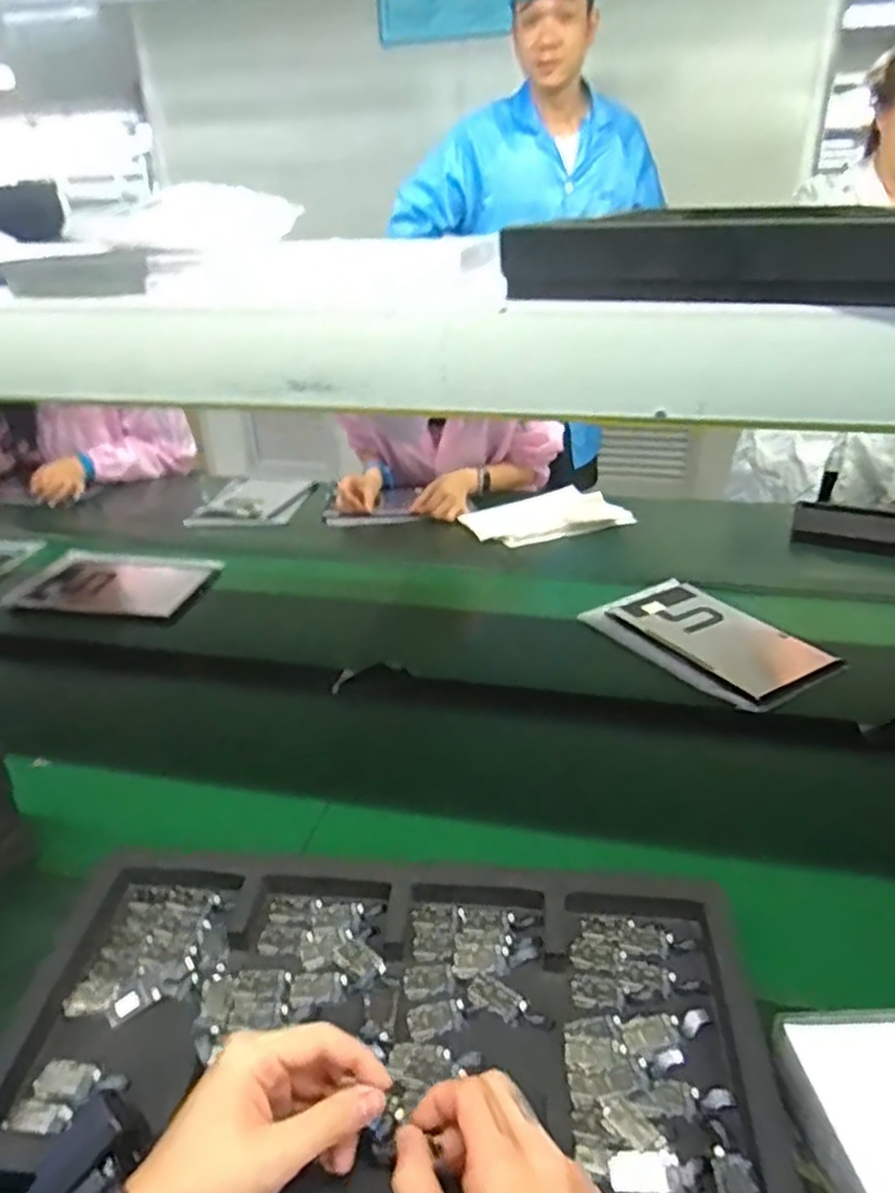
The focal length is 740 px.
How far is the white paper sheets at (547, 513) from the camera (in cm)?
131.9
